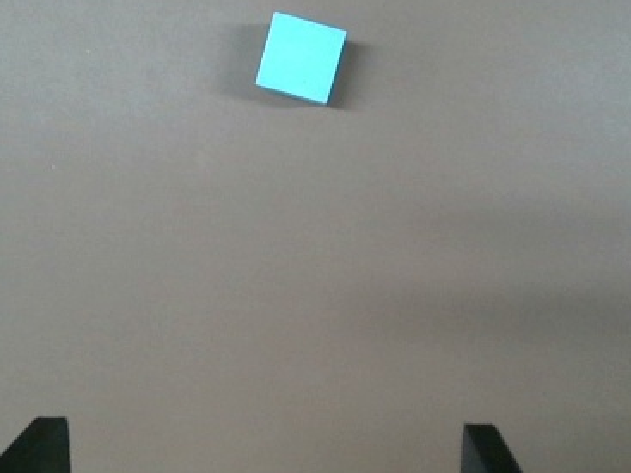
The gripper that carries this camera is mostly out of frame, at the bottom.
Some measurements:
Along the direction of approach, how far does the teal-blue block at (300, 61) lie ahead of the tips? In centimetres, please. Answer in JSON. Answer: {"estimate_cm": 37.8}
